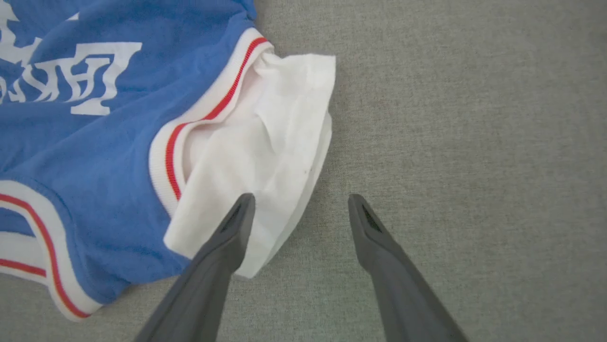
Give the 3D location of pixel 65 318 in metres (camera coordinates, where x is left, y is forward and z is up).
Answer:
(0.150, 0.138, -0.082)

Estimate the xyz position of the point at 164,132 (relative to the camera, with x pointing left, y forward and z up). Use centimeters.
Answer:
(7.6, 12.6, 3.0)

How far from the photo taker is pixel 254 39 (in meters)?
0.142

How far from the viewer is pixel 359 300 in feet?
0.420

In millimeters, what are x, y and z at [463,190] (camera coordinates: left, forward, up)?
(-91, 133, -2)

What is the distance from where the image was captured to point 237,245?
8.5cm

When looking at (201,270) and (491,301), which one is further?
(491,301)

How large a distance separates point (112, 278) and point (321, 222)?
0.126 metres

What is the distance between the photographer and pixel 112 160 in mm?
136

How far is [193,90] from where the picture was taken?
145mm

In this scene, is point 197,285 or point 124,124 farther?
point 124,124

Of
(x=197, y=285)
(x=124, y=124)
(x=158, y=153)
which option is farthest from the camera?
(x=124, y=124)

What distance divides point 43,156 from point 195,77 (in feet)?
0.362

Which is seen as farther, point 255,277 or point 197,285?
point 255,277

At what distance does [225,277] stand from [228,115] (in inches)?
3.99

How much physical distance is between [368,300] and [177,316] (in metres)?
0.101

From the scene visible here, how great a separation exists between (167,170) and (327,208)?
0.089 metres

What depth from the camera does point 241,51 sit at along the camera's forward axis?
143mm

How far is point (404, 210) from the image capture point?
0.134 metres

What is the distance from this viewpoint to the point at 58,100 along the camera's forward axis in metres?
0.152

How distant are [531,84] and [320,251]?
0.559ft

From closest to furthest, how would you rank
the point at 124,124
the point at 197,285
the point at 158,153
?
the point at 197,285, the point at 158,153, the point at 124,124

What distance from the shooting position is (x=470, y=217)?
13.0cm
